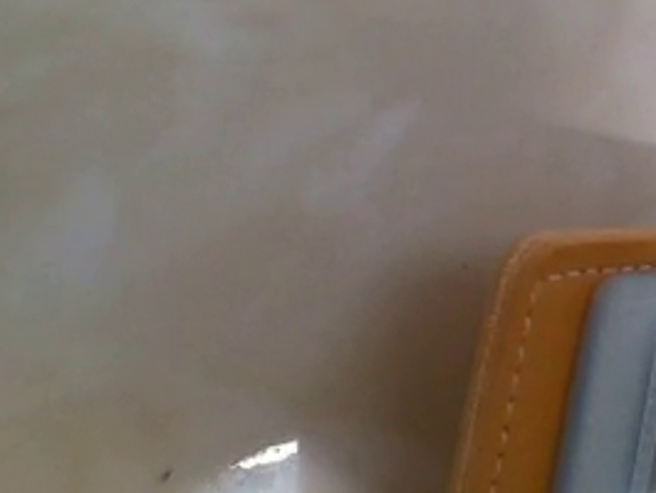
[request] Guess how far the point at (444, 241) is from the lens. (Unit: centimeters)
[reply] Approximately 10.6 centimeters.
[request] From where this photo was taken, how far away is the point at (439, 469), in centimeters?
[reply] Approximately 11.3 centimeters.
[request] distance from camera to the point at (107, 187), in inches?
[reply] Approximately 3.6 inches.
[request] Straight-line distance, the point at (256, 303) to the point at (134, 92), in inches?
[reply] Approximately 0.9 inches.
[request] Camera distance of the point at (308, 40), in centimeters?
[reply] Approximately 9.4 centimeters.
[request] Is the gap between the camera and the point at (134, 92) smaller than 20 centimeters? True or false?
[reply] True.
